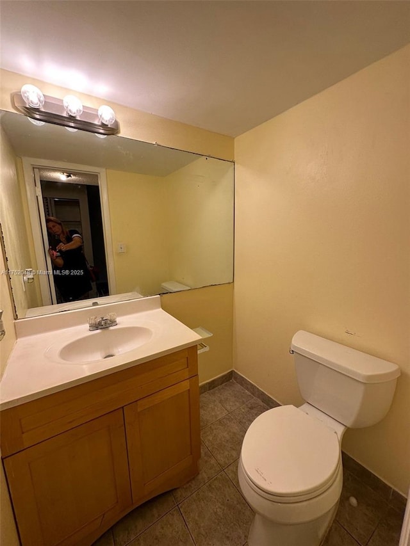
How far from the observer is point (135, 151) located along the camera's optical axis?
1.41 meters

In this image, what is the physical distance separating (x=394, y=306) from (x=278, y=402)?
1.08 metres

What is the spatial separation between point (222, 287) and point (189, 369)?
89 cm

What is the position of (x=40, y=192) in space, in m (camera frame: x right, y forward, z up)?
(-0.84, 1.16, 0.41)

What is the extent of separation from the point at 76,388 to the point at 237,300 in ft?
4.43

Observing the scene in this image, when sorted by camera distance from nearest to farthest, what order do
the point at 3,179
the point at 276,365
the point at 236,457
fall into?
1. the point at 3,179
2. the point at 236,457
3. the point at 276,365

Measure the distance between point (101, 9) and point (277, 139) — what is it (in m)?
1.06

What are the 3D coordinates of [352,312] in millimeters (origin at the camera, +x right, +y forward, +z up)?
(768, 1184, -208)

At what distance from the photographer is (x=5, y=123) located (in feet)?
3.38

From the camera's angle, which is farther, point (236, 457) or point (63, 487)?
point (236, 457)

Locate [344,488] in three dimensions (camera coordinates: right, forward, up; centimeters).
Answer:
(74, 120, -114)

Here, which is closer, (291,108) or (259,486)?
(259,486)

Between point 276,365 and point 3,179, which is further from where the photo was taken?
point 276,365

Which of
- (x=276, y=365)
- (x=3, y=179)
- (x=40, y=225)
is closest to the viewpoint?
(x=3, y=179)

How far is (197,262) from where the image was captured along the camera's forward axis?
1838mm

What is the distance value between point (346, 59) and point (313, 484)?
1.71m

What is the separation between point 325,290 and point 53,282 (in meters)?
1.51

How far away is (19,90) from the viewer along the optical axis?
3.39ft

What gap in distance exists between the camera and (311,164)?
50.2 inches

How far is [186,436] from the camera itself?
1.15 m

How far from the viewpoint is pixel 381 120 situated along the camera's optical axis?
1.00 m

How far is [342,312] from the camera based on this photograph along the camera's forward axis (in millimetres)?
1222

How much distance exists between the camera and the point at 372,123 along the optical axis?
103cm
